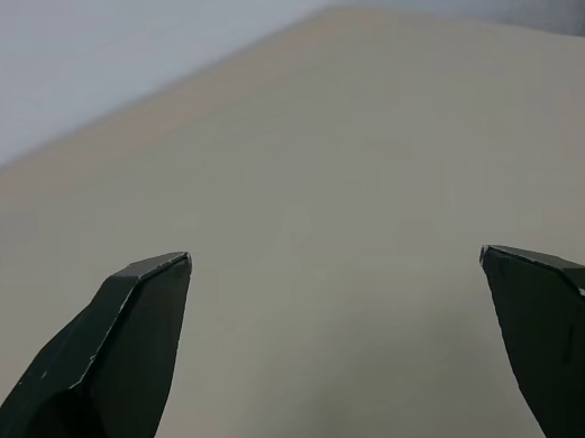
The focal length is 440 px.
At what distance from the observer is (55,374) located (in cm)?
5.9

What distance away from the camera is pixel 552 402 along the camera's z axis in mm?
78

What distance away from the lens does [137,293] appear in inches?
2.89

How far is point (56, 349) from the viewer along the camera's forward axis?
63 mm

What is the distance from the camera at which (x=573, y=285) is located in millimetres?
74

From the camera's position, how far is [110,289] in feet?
0.24

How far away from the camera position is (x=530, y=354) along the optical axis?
84mm

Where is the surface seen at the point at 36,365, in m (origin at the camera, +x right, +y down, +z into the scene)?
(-0.036, 0.020, 0.060)

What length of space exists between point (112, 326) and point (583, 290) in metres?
0.07

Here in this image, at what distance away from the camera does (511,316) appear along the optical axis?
91 mm

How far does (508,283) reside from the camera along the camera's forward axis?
0.305ft

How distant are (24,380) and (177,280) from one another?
3.7cm

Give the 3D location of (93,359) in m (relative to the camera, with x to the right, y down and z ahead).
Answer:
(-0.028, 0.020, 0.061)

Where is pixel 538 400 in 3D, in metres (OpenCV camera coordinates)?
(0.045, 0.033, 0.082)

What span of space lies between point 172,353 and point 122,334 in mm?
24
